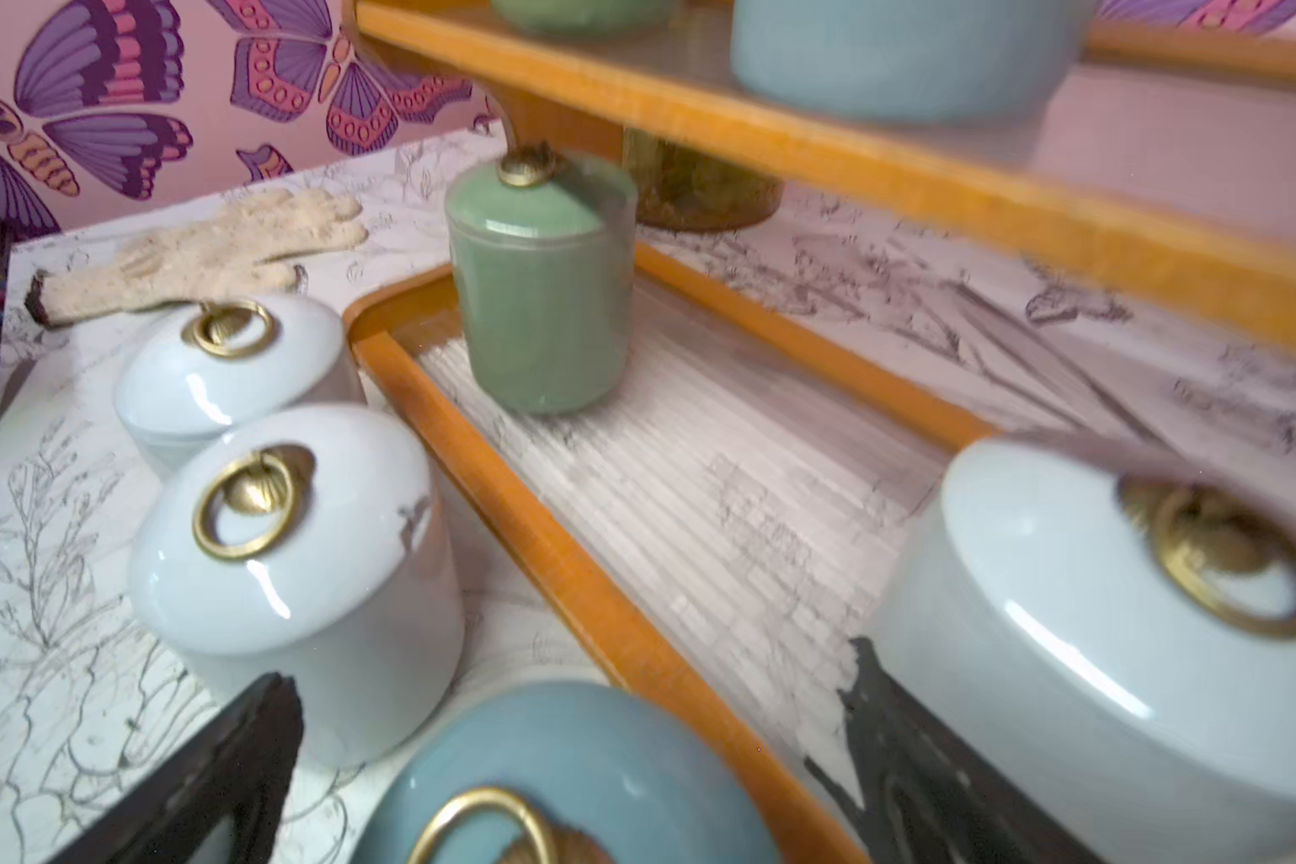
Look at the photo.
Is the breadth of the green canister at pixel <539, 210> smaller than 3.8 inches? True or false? True.
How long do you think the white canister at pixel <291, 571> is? About 3.8 inches.
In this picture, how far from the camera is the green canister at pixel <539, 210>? About 8.4 inches.
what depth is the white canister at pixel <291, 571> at About 5.1 inches.
